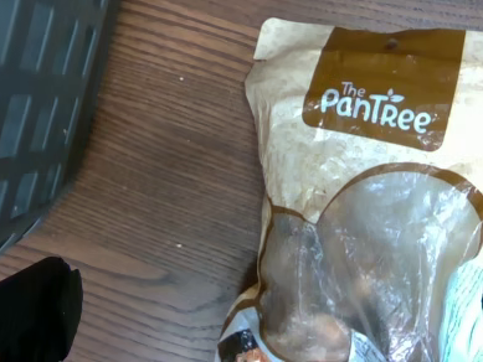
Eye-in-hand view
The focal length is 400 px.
Operator: In photo terms, if a rope tied to the tan snack bag at column 406, row 115 is pulled leftwards, does the tan snack bag at column 406, row 115 move away from the centre or toward the centre?
Robot: toward the centre
Operator: To slip past the tan snack bag at column 406, row 115 without contact, should the gripper travel along the right or left part of the frame?
Robot: left
